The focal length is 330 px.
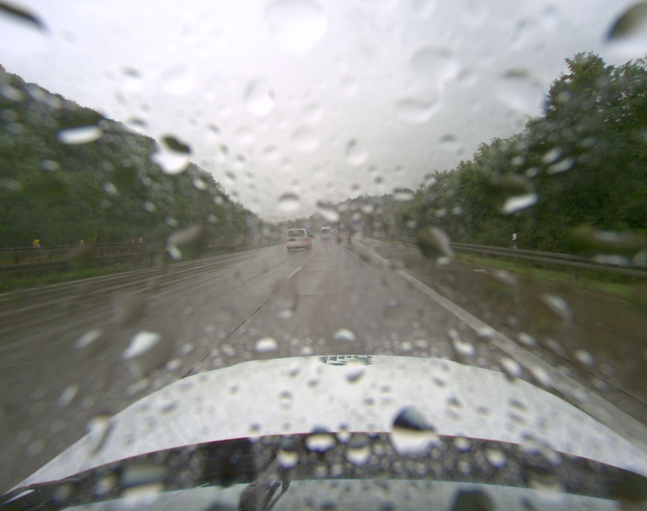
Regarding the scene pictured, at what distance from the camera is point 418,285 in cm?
943

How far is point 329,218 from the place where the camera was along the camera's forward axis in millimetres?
66750

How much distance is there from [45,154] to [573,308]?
90.9m

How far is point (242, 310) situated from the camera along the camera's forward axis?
7.12m

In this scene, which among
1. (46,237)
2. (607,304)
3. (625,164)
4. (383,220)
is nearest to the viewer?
(607,304)

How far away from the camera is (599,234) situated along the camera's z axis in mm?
14370

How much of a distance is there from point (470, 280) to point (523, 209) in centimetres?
1145

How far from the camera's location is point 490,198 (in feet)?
76.6

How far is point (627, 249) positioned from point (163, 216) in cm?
7628

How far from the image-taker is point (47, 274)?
13619 millimetres

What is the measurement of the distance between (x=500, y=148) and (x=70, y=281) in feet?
80.5

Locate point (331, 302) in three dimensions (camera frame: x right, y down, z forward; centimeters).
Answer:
(22, 102, 764)

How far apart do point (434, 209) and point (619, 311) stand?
35.2 m

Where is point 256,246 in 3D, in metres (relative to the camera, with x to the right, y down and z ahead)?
(-7.84, -1.12, 40.72)

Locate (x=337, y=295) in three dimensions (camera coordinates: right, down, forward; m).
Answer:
(0.39, 0.94, 8.32)

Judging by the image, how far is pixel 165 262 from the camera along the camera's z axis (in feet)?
71.1

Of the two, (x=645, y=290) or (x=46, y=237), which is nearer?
(x=645, y=290)

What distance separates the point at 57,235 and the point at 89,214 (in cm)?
907

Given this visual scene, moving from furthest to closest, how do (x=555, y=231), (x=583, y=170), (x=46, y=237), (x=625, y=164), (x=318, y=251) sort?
(x=46, y=237)
(x=318, y=251)
(x=555, y=231)
(x=583, y=170)
(x=625, y=164)

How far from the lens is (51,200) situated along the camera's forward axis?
4360 cm

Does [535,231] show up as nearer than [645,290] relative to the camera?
No

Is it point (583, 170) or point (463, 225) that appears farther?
point (463, 225)

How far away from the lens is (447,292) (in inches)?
324
